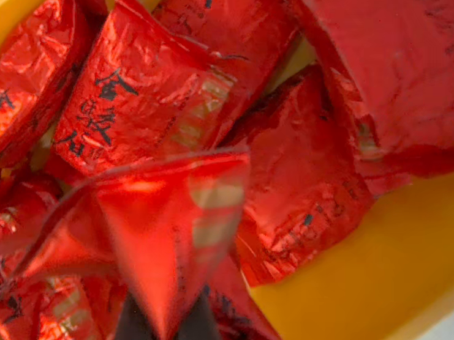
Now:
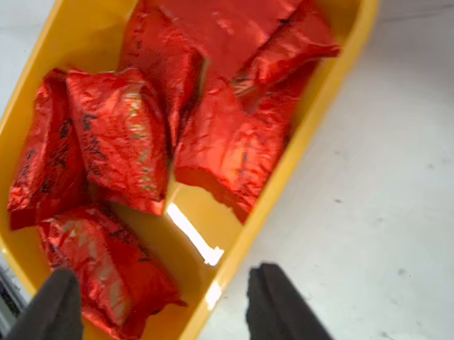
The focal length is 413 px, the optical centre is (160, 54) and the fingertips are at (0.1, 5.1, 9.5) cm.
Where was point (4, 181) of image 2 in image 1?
out of view
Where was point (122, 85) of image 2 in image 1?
[200, 68]
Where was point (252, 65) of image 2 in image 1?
[397, 132]
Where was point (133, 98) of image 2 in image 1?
[213, 95]
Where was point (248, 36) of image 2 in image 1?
[415, 99]
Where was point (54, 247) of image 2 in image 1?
out of view
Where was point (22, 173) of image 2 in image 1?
out of view
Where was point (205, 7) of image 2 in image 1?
[382, 33]
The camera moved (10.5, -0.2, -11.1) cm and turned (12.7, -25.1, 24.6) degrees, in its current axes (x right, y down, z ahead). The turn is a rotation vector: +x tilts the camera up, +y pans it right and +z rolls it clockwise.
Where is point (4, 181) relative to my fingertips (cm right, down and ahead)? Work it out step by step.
Match in image 1: out of view, so can't triangulate
Depth by eye ≈ 26.5 cm
Right of the camera ≈ -10.0 cm
Down from the camera ≈ 7.6 cm
Offset = (right, down, depth) - fingertips = (-10.0, 7.6, 26.5) - (0.1, 5.1, 9.5) = (-10.1, 2.5, 17.0) cm
Is that point where the fingertips would close? no
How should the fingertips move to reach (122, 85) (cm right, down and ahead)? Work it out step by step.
Match in image 1: (200, 68)
Lens distortion: small
Corrected for the turn = (200, 68) rotated by (-12.7, 25.1, -24.6) degrees = (428, 104)
Shift in x = 428 - 122 = 306 px
Pixels from centre = 428 - 160 = 268 px
Depth = (focal length · move right - pixels from centre · move ahead) / shift = (413 · 10.5 - 268 · (-11.1)) / 306 = (4336.5 - (-2974.8)) / 306 = 7311.3 / 306 = 23.9 cm
Right of the camera = (x - centre x) · depth / focal length = (122 - 160) · 23.9 / 413 = -2.2 cm
Down from the camera = (y - centre y) · depth / focal length = (85 - 54) · 23.9 / 413 = 1.8 cm
Offset = (right, down, depth) - fingertips = (-2.2, 1.8, 23.9) - (0.1, 5.1, 9.5) = (-2.3, -3.3, 14.4) cm
Is that point where the fingertips would close? no
